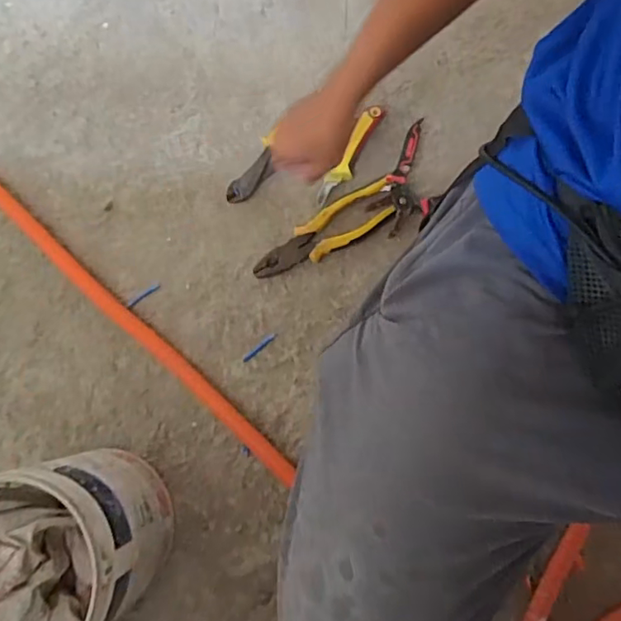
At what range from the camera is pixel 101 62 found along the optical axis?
0.76 metres

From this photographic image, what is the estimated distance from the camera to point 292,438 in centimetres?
68.1

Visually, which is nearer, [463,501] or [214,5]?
[463,501]

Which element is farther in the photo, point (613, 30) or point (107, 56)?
point (107, 56)

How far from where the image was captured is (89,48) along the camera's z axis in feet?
2.50

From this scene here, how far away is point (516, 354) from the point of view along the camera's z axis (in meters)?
0.38

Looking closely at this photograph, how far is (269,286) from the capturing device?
2.324ft

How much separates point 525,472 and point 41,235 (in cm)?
63.9

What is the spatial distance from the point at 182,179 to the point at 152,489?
0.38 m

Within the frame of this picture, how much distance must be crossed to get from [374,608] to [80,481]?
0.28 meters

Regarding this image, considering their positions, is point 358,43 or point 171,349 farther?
point 171,349

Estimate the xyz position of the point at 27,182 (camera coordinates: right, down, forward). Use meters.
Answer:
(-0.382, -0.180, 0.741)

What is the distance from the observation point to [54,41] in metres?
0.77

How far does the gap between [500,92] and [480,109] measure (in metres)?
0.04

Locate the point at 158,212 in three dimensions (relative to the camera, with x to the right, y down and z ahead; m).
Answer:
(-0.200, -0.136, 0.728)

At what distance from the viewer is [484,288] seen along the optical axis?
1.268 ft

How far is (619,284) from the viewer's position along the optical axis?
32.4 centimetres

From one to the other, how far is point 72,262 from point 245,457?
33.0cm

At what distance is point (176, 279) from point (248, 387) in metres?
0.17

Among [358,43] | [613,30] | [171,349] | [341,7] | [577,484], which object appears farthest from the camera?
[341,7]

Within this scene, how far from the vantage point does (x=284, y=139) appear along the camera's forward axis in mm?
551

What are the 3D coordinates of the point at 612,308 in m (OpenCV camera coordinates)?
(0.187, -0.003, 0.334)

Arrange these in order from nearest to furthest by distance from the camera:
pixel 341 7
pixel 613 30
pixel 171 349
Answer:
pixel 613 30, pixel 171 349, pixel 341 7
